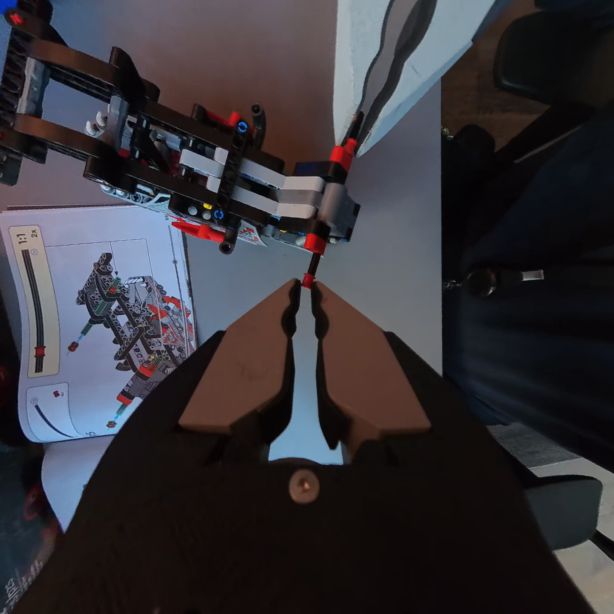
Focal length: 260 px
Going by depth from the camera, is the spot at (518, 74) the nearer one relative to the open instruction booklet @ (99, 315)? (Y/N)
N
Estimate the distance that separates the thin black axle @ (314, 264) and the open instruction booklet @ (99, 315). Tell me briefly.
That's roughly 188mm.
What is the depth value of the thin black axle @ (314, 264)? Tell me briefly.
It's roughly 147mm from the lens.
How much distance separates the camera from the spot at (323, 299)? Tell me briefly.
Approximately 114mm.
Which one is closer up, the spot at (61, 271) or the spot at (270, 460)? Tell me briefly.
The spot at (61, 271) is closer to the camera.
quick q: the spot at (605, 408) farther from cam than the spot at (253, 150)? (Y/N)
Y
